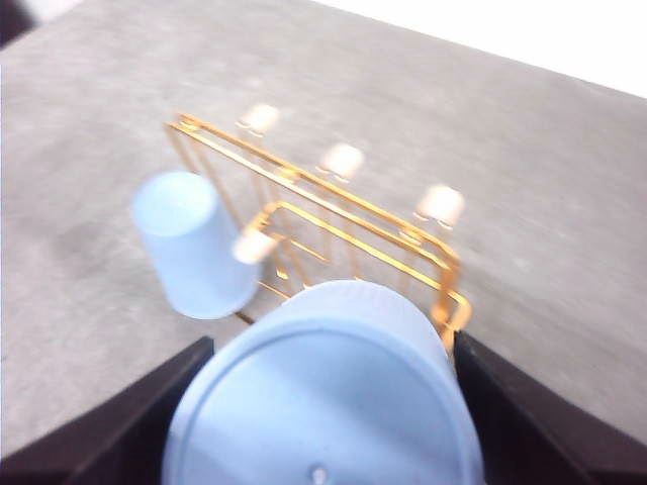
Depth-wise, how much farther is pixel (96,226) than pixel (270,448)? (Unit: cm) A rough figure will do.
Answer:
roughly 42 cm
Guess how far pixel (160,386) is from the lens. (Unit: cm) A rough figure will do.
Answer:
roughly 9 cm
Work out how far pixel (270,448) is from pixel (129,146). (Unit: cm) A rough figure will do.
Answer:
roughly 57 cm
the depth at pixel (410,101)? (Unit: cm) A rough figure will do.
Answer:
roughly 56 cm
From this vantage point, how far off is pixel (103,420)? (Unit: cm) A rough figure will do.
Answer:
roughly 8 cm
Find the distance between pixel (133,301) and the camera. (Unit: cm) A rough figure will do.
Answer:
roughly 45 cm
